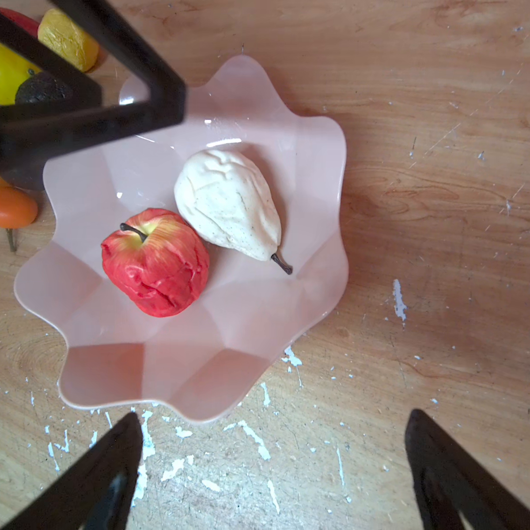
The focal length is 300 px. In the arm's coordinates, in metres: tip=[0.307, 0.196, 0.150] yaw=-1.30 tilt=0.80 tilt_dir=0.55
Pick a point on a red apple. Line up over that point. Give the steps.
Red apple: at (156, 260)
Going straight down, the gripper lands at: (322, 383)
Gap right in the image: about -0.094 m
Gap up in the image: about 0.076 m
Image right, in the arm's axes = (cos(yaw), sin(yaw)) = (cos(-1.30), sin(-1.30)) = (0.267, -0.964)
Image up, in the arm's axes = (-sin(yaw), cos(yaw)) = (0.964, 0.267)
Move = gap right * image right + gap up * image up = -0.094 * (0.267, -0.964) + 0.076 * (0.964, 0.267) = (0.048, 0.111) m
New position = tip + move = (0.307, 0.196) + (0.048, 0.111) = (0.355, 0.307) m
Distance to move = sqrt(0.048^2 + 0.111^2) = 0.121 m
Lined up before moving (within 0.02 m)? 0.121 >= 0.02, so no
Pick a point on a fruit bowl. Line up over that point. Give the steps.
Fruit bowl: at (188, 361)
Going straight down, the gripper lands at: (322, 383)
Gap right in the image: about -0.089 m
Gap up in the image: about 0.016 m
Image right, in the arm's axes = (cos(yaw), sin(yaw)) = (cos(-1.30), sin(-1.30)) = (0.267, -0.964)
Image up, in the arm's axes = (-sin(yaw), cos(yaw)) = (0.964, 0.267)
Move = gap right * image right + gap up * image up = -0.089 * (0.267, -0.964) + 0.016 * (0.964, 0.267) = (-0.008, 0.090) m
New position = tip + move = (0.307, 0.196) + (-0.008, 0.090) = (0.299, 0.286) m
Distance to move = sqrt((-0.008)^2 + 0.090^2) = 0.090 m
Lined up before moving (within 0.02 m)? 0.090 >= 0.02, so no
